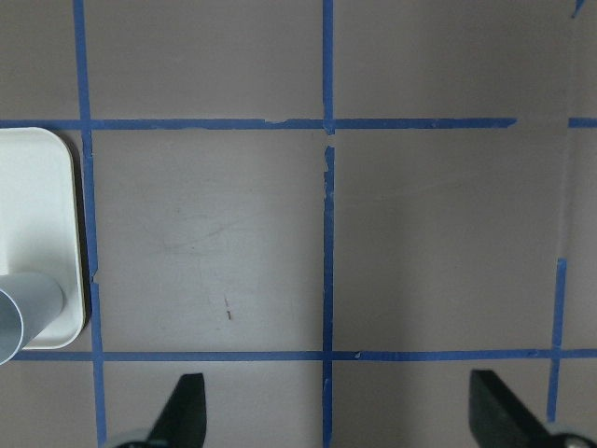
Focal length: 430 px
Input: what depth is pixel x=194, y=317 at
Answer in metres. Tell me briefly.
Output: Around 0.451 meters.
Input: camera to pixel x=263, y=15 distance pls
Answer in metres. Tell me briefly.
Output: 0.415 meters.
Input: Does pixel x=23, y=249 sit beyond the 0.23 meters mark from the camera? Write 1 for yes and 0 for no.
Output: 1
Input: Range to pixel x=562, y=136 (metres)? Tell me briefly.
Output: Somewhere near 0.431 meters.
Input: Tell me the distance from the viewpoint to pixel x=441, y=28. Answer in metres. Answer in a sentence.
Output: That's 0.417 meters.
Input: the depth at pixel x=199, y=97 (metres)? Tell me briefly.
Output: Depth: 0.424 meters.
